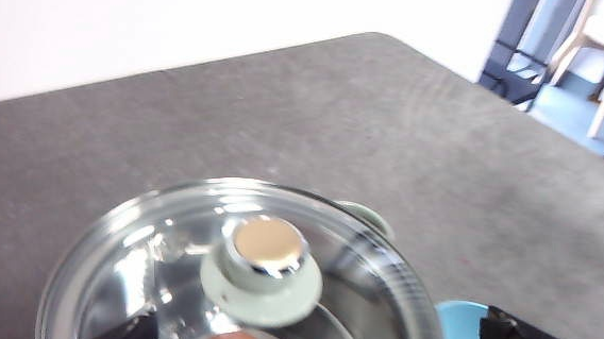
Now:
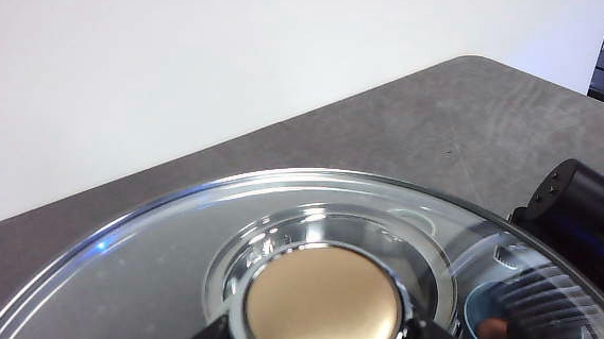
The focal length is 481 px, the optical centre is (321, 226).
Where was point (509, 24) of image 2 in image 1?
[420, 8]
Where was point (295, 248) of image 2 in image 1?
moved
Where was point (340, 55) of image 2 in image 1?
[245, 0]
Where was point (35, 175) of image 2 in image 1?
out of view
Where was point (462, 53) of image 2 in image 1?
[370, 30]
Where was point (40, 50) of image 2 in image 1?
out of view
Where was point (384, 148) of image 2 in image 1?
[294, 123]
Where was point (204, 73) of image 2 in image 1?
out of view
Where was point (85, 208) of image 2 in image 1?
out of view
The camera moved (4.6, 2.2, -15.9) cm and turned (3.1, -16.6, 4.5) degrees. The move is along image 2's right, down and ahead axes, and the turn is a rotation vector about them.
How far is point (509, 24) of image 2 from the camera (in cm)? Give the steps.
In image 1: (420, 8)
Lens distortion: small
Corrected for the turn = (420, 8) rotated by (-3.1, 16.6, -4.5) degrees = (556, 5)
Parallax in x = 556 - 509 = 47 px
Pixels from centre = 556 - 321 = 235 px
Depth = (focal length * move right - pixels from centre * move ahead) / parallax = (481 * 4.6 - 235 * (-15.9)) / 47 = (2212.6 - (-3736.5)) / 47 = 5949.1 / 47 = 126.6 cm
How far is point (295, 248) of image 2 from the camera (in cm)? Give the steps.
In image 1: it moved, so can't triangulate
Depth by eye: about 12.4 cm
